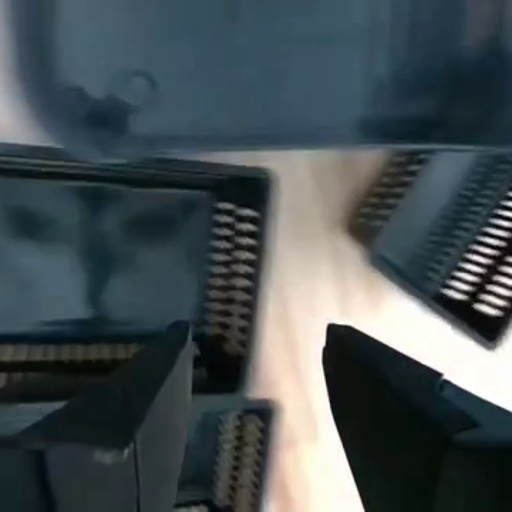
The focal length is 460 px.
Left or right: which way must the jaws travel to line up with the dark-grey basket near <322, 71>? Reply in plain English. Right, that's it.
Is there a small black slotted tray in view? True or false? true
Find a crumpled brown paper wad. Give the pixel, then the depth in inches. There isn't a crumpled brown paper wad in this view.
